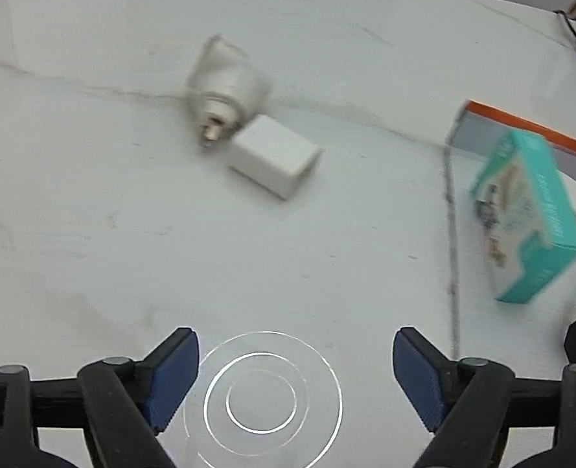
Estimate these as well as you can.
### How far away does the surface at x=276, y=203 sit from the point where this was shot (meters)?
around 0.322 meters

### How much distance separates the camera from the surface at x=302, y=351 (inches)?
around 10.4 inches

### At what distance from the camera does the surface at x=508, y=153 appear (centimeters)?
around 30.2 centimeters

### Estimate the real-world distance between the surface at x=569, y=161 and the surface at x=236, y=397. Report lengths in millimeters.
around 334 millimeters

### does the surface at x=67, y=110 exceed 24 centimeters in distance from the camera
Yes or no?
yes

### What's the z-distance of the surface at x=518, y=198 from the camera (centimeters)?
around 28.7 centimeters

